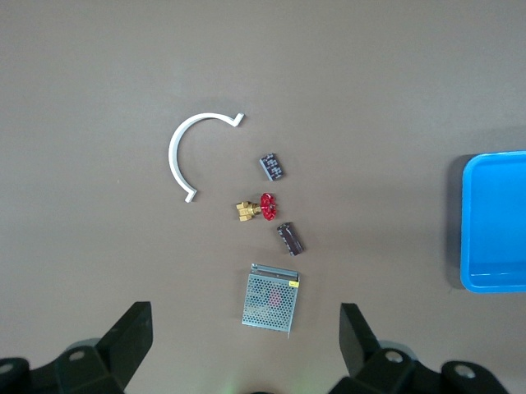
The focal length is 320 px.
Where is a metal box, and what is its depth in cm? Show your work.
Pixel: (273, 286)
Edge pixels: (265, 327), (276, 267)
Size in pixels = sqrt((276 - 265)^2 + (327 - 267)^2) = 61 px
Actual size: about 12.1 cm
Depth = focal length * actual size / size in pixels = 320 * 12.1 / 61 = 63.5 cm
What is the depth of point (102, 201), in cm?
65.8
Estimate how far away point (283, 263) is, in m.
0.650
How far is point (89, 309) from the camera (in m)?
0.703
